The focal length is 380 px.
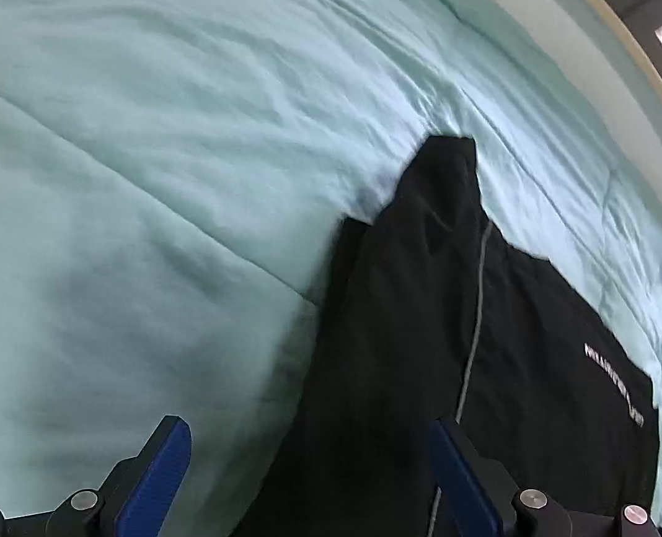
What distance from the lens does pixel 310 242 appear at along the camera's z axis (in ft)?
0.713

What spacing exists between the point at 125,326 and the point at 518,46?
25.75 inches

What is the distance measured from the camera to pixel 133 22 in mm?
213

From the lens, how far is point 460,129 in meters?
0.360

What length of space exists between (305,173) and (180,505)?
0.196 meters

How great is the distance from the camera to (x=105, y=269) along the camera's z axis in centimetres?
15.5

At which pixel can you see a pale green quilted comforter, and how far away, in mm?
[72,175], 160 mm

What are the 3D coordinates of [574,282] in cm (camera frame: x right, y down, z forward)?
(29.6, 0.8, 39.5)

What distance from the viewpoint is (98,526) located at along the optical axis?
54mm

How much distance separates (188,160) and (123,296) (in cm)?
8.5

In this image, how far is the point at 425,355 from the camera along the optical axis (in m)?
0.175

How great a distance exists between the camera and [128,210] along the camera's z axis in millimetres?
170

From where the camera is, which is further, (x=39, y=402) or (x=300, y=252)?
(x=300, y=252)

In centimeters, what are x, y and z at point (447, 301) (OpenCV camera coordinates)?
(6.3, 1.7, 19.8)

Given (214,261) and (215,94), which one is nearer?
(214,261)

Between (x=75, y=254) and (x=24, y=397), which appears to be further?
(x=75, y=254)

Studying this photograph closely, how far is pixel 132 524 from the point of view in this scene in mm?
60

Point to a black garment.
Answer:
[519,392]

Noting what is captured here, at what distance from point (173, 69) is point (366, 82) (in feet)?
0.540
